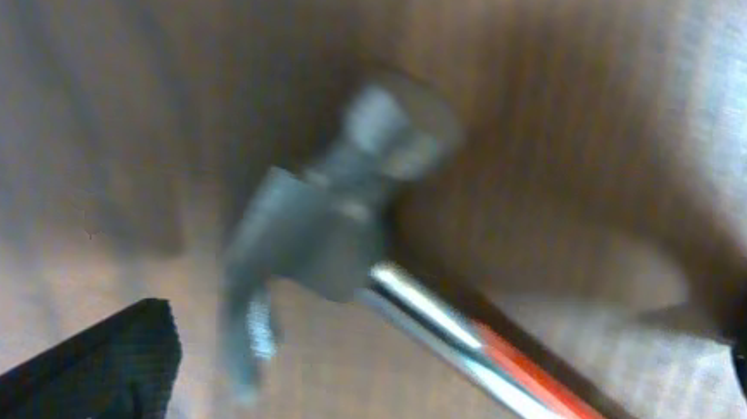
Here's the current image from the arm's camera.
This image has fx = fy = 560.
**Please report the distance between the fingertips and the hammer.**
The Euclidean distance from the gripper fingertips to the hammer is 0.028 m.

